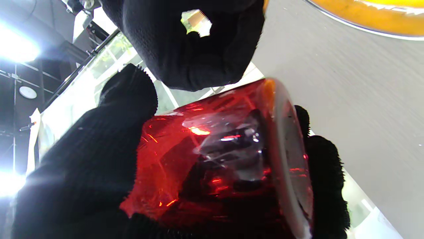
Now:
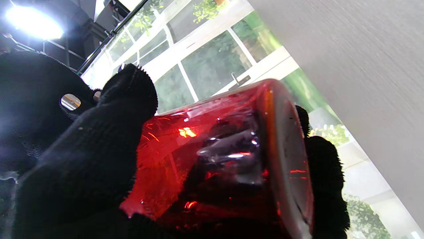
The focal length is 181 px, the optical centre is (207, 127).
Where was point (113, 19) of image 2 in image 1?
[90, 41]
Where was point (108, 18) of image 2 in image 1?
[85, 40]
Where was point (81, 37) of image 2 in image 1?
[56, 58]
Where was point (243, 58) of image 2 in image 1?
hidden
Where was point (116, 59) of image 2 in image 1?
[98, 77]
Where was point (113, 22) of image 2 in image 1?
[90, 44]
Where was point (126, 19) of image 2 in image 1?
[107, 39]
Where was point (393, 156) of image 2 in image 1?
[337, 137]
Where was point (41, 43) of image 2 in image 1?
[13, 65]
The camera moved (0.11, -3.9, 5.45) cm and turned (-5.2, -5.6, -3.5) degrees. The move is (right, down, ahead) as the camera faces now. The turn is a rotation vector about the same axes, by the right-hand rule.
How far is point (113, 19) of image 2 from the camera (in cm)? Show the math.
Same point in image 1: (90, 41)
Lens distortion: small
With the camera's turn undone = (90, 41) rotated by (5.2, 5.6, 3.5) degrees = (114, 19)
Disparity in x = 114 - 113 = 1 px, too small to triangulate
Depth by eye: about 368.9 cm
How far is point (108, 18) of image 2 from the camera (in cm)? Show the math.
Same point in image 1: (85, 40)
Lens distortion: small
With the camera's turn undone = (85, 40) rotated by (5.2, 5.6, 3.5) degrees = (110, 18)
Disparity in x = 110 - 108 = 2 px, too small to triangulate
Depth by eye: about 361.4 cm
